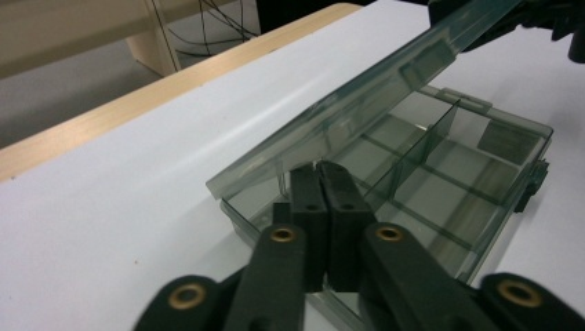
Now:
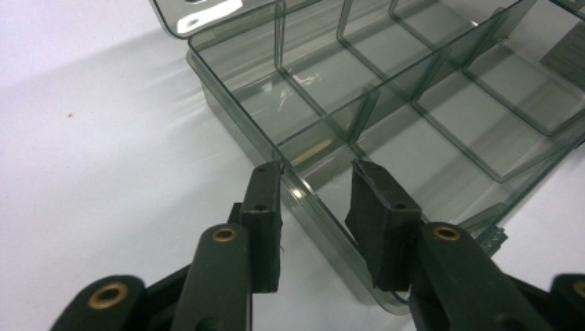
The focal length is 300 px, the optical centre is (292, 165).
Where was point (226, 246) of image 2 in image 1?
on the gripper
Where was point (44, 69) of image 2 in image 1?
[112, 228]
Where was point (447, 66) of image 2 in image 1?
[409, 165]
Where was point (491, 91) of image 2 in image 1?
[448, 178]
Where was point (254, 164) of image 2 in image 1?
hidden
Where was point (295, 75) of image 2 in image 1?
hidden
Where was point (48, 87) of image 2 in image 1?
[116, 241]
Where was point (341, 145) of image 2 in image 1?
hidden
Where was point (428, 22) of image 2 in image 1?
[388, 134]
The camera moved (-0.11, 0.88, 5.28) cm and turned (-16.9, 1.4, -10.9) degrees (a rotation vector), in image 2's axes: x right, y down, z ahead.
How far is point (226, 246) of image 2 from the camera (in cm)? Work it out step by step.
In image 1: it moves with the camera, so can't triangulate
Estimated depth ≈ 6.3 cm
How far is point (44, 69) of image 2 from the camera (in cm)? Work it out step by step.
In image 1: (112, 228)
Lens distortion: small
Without the rotation = (112, 228) rotated by (16.9, -1.4, 10.9) degrees = (102, 103)
Disparity in x = 102 - 44 = 58 px
Pixels from centre = 102 - 292 = -190 px
Depth = (focal length · move right - pixels from centre · move ahead) / disparity = (300 · (-0.11) - (-190) · 5.28) / 58 = (-33 - (-1003.2)) / 58 = 970.2 / 58 = 16.7 cm
